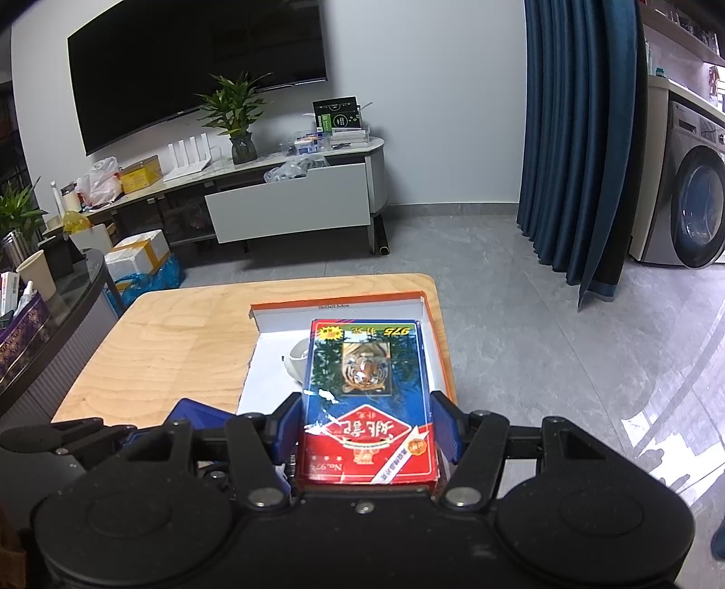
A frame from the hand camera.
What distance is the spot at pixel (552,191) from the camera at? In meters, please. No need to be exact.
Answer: approximately 1.10 m
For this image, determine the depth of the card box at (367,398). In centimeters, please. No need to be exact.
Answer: approximately 14 cm
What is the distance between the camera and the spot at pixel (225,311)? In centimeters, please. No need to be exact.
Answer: approximately 52 cm
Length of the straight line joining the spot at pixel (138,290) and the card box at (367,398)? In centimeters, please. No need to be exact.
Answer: approximately 133 cm
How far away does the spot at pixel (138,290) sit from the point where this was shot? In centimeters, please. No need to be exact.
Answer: approximately 112 cm
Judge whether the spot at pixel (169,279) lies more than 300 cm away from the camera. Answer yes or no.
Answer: no
